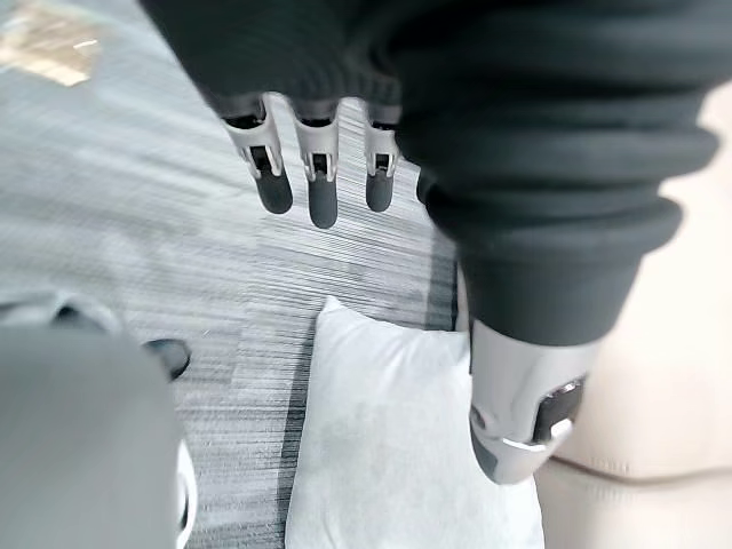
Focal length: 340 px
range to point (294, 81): 7.7cm.
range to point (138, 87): 54.7cm.
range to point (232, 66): 7.4cm.
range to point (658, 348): 41.5cm.
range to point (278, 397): 54.7cm.
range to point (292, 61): 7.0cm.
